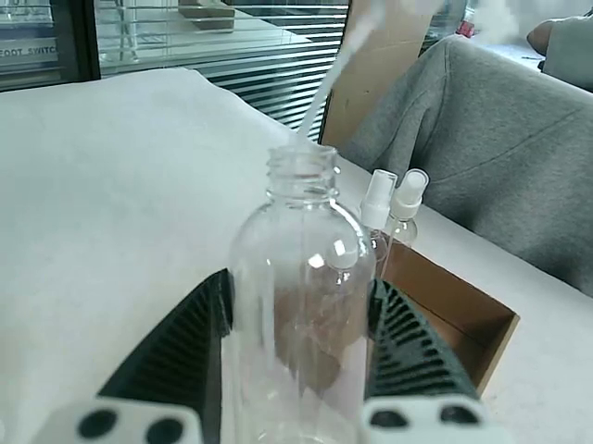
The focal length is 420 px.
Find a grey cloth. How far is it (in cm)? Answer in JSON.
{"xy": [498, 131], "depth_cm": 47.5}
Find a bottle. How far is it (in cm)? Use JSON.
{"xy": [301, 268], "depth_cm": 12.0}
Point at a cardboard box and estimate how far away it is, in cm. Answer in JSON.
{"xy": [473, 321], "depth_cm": 36.9}
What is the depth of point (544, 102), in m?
0.43
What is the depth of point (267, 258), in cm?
12.0
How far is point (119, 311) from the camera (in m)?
0.34
